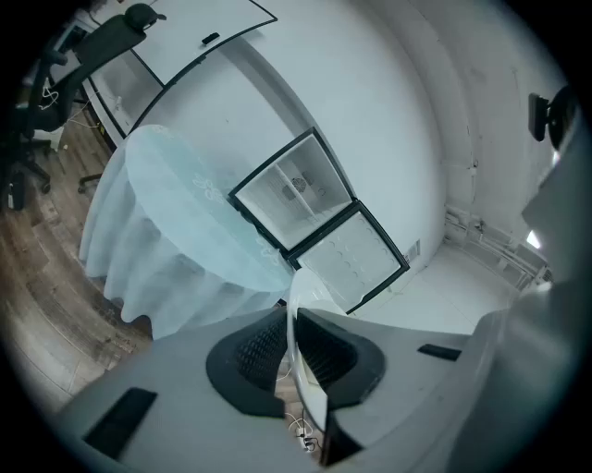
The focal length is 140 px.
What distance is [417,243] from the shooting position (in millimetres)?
1682

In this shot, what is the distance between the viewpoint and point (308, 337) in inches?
3.45

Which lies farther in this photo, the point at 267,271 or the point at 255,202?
the point at 255,202

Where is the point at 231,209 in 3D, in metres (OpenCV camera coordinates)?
(-0.267, -0.114, 0.543)

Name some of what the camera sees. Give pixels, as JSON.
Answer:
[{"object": "fridge", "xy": [298, 189]}]

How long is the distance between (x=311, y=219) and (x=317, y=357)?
71.7 cm

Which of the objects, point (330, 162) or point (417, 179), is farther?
point (417, 179)

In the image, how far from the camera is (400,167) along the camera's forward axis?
116.1 centimetres

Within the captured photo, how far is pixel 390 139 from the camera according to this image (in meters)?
1.024

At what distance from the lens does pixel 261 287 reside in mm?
368

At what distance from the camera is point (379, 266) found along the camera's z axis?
1.906 ft

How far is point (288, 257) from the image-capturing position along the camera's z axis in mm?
671

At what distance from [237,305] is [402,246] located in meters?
2.025

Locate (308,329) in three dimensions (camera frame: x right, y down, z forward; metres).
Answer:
(0.009, 0.066, 0.088)

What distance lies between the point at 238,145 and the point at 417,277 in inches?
125.27

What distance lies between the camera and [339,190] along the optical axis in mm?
687

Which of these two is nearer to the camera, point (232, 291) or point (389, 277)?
point (232, 291)

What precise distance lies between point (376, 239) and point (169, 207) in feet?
2.435
